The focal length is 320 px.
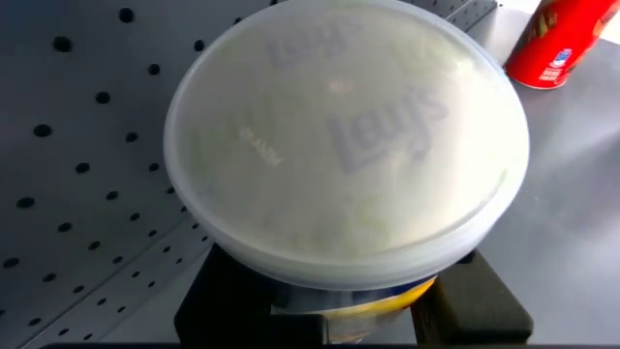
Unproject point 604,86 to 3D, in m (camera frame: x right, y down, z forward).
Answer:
(0.341, -0.106, 0.366)

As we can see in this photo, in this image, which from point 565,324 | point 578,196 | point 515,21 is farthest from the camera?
point 515,21

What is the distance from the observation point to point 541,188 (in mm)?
292

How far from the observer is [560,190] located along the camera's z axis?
0.289 meters

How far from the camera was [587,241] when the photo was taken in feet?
0.848

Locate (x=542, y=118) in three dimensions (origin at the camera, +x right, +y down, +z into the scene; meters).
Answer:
(0.253, -0.065, 0.344)

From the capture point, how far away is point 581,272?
24.4 centimetres

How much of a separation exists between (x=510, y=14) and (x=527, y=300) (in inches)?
15.81

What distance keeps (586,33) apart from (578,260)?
0.208 metres

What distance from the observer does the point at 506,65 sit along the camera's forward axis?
1.197ft

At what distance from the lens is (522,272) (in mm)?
246

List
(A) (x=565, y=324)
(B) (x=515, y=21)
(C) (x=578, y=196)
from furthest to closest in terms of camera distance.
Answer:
(B) (x=515, y=21), (C) (x=578, y=196), (A) (x=565, y=324)

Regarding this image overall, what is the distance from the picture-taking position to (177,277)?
271 mm

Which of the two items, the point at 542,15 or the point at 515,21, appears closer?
the point at 542,15

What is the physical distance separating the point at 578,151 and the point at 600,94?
0.103 m

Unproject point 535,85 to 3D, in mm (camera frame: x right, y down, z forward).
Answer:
(249, -102, 348)

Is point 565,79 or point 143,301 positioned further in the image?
point 565,79

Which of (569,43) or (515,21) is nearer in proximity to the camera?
(569,43)

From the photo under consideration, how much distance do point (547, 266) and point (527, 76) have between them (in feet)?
0.684

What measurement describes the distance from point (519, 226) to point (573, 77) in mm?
238

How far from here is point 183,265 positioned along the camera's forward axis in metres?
0.270

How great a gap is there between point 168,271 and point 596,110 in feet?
1.514

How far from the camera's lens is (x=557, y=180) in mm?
296
